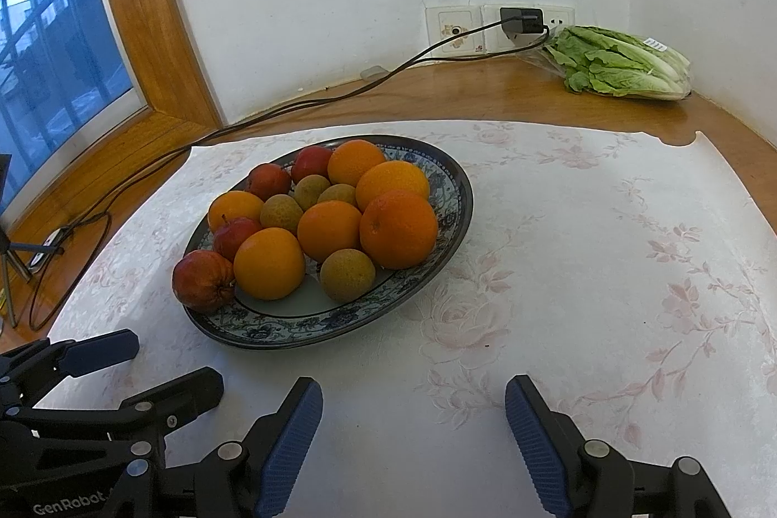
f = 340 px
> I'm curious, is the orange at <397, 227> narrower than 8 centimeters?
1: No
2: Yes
2
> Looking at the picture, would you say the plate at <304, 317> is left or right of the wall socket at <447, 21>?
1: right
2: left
2
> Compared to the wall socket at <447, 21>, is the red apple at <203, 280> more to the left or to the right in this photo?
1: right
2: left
2
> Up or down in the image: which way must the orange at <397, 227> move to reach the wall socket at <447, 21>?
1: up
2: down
1
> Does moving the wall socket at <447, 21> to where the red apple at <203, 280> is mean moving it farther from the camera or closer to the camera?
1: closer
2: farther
1
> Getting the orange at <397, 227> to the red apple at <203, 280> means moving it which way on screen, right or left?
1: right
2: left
2
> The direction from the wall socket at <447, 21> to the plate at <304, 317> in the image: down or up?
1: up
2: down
2
